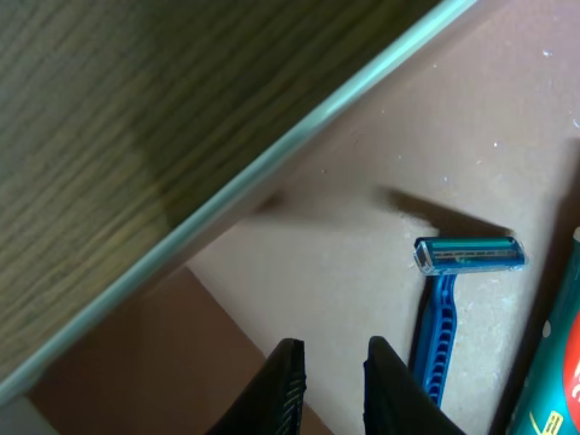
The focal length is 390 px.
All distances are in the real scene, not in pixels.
<question>I'd like to know the distance between the point at (410, 378) and the point at (319, 32).</question>
<answer>11.4 centimeters</answer>
<question>Find the depth of the point at (11, 278).</question>
<answer>17.6 centimeters</answer>
<question>Please tell me the depth of the point at (228, 109) as seen from the camera.</question>
<answer>14.5 centimeters</answer>
<question>How far away does the point at (307, 54) sit from the point where this was shot?</question>
<answer>13.6 centimeters</answer>
<question>The point at (306, 154) vs the point at (410, 378): how much deeper into the scene is the first?</question>
<answer>7.3 centimeters</answer>
<question>How far is the point at (512, 186) from me, looking through this camera?</question>
<answer>13.1 centimeters</answer>
